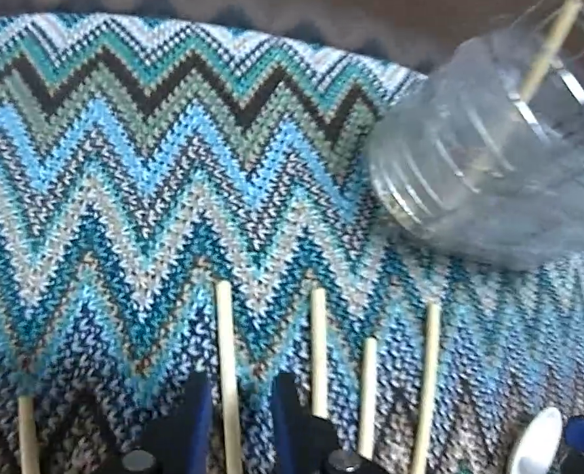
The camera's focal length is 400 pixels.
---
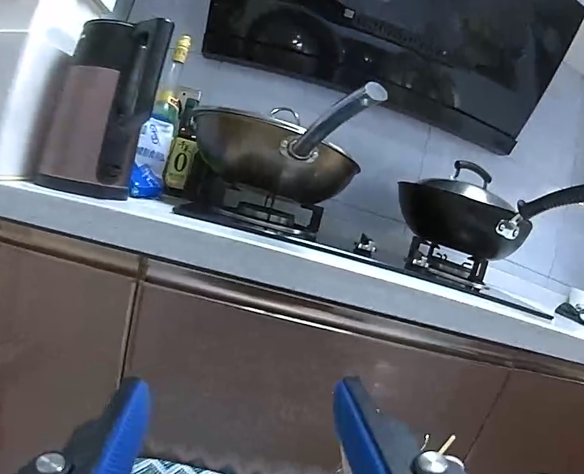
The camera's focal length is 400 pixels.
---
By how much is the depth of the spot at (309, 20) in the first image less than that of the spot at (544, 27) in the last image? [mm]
517
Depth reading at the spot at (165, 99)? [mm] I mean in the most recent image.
762
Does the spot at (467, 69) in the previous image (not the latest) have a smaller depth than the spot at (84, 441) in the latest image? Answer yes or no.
No
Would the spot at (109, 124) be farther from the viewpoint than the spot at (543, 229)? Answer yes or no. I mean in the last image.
No
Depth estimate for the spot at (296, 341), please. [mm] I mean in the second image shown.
499
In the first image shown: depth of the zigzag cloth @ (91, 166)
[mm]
146
